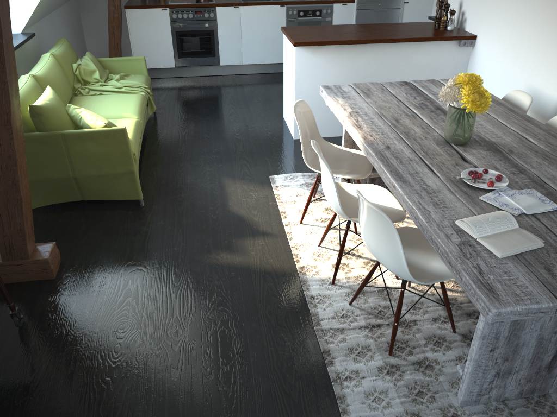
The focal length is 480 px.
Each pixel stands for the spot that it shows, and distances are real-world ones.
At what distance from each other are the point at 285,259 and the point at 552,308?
1697 millimetres

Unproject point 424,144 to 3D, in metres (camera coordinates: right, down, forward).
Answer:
(0.78, -0.35, 2.59)

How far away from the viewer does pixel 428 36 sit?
431 centimetres

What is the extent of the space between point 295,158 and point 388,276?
1734mm

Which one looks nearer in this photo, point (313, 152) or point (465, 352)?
point (465, 352)

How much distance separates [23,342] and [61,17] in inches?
178

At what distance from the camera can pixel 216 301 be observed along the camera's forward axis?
2680mm

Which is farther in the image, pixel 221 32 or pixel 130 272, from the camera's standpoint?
pixel 221 32

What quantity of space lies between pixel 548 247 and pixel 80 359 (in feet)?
6.92

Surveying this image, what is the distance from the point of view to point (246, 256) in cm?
304

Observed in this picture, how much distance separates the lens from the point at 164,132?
4.81 meters

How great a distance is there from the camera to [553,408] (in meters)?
2.08

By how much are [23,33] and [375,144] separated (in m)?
3.51

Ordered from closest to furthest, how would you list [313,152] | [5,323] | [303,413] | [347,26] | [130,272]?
[303,413], [5,323], [130,272], [313,152], [347,26]

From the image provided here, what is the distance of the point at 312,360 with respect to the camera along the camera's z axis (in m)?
2.32

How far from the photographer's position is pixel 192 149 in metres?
4.46

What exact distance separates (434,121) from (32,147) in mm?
2612

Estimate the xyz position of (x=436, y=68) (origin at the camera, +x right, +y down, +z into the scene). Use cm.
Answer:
(148, -131, 450)

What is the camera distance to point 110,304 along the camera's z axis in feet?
8.73

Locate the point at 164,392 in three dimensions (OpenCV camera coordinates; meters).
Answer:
(-0.51, 0.83, 2.17)

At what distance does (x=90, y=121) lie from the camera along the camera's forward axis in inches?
132

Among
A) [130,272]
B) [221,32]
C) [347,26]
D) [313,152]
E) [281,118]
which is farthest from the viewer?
[221,32]

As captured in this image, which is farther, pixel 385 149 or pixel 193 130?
pixel 193 130
